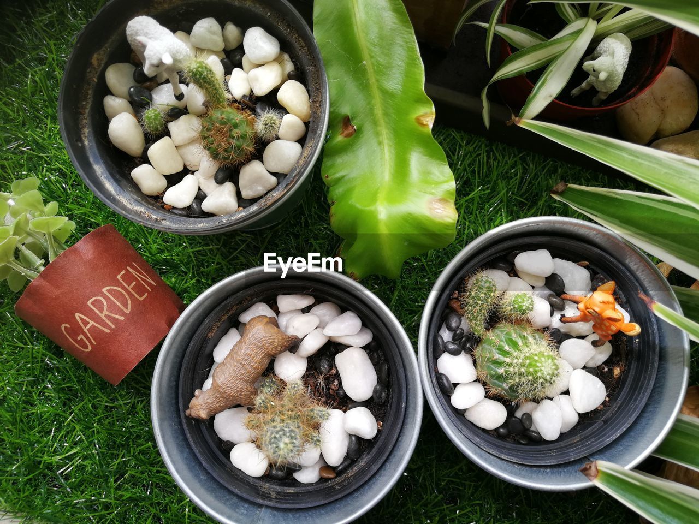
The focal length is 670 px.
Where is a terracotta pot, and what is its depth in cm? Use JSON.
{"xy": [101, 304], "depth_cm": 31.0}
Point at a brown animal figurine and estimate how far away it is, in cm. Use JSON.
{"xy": [242, 368], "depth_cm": 30.3}
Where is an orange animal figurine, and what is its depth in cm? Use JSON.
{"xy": [600, 314], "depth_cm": 28.9}
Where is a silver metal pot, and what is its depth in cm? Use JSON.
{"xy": [653, 346], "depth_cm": 31.5}
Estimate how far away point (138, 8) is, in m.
0.303
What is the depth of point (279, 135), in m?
0.309
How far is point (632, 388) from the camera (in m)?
0.323
